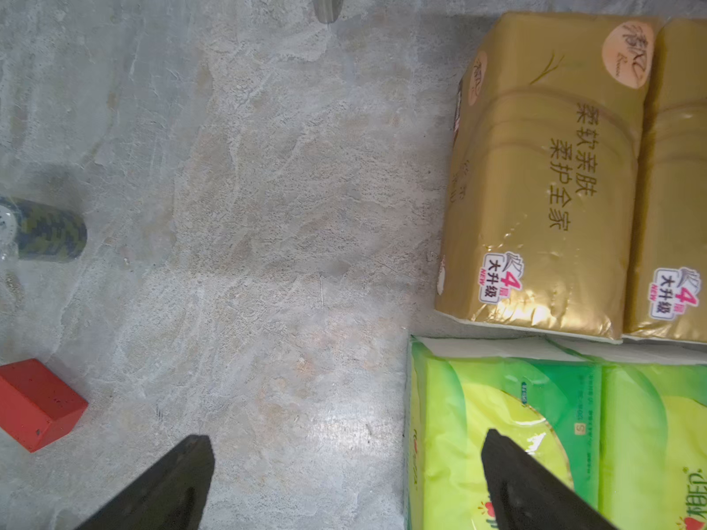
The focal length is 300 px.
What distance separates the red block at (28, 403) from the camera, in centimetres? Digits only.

20.0

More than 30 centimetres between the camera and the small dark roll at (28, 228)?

no

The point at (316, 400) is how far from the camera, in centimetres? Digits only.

22.2

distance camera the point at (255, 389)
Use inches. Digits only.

8.8

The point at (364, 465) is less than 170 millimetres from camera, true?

no

